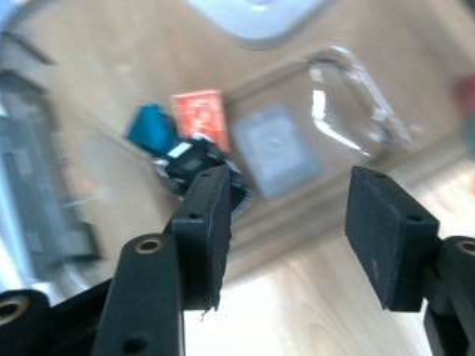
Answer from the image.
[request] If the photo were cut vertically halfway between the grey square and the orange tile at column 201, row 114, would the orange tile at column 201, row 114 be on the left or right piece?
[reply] left
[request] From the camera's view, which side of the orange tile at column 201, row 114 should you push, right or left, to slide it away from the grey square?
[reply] right
